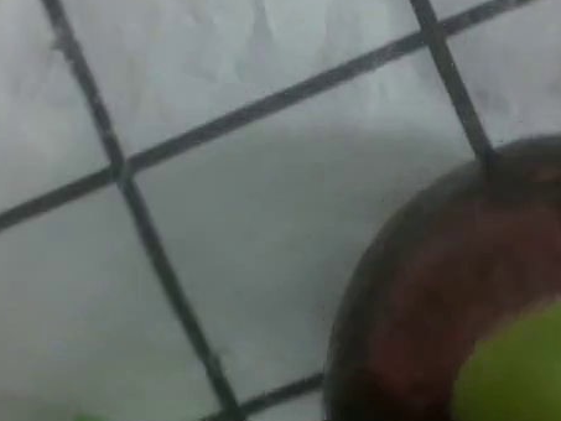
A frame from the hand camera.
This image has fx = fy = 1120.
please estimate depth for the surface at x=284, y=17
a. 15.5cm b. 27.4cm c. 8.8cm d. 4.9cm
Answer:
a.
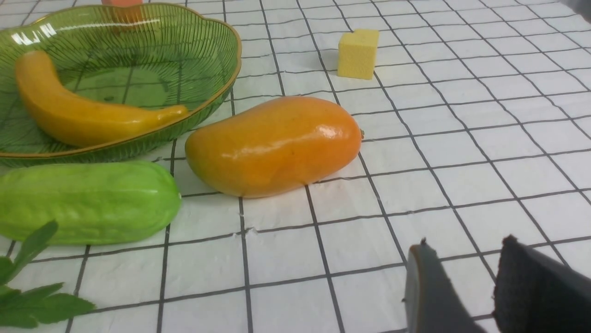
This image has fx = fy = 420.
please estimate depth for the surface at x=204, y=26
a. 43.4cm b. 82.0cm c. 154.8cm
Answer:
a.
